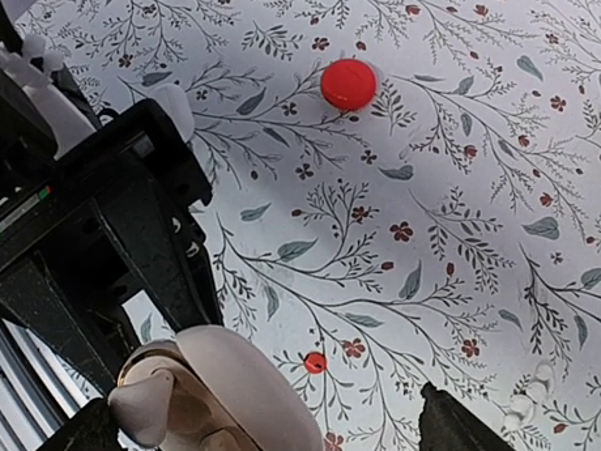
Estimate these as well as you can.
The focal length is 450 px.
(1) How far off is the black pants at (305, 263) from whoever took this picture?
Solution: No black pants in this image
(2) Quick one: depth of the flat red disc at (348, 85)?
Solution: 14 inches
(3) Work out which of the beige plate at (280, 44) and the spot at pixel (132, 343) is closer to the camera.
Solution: Not in view
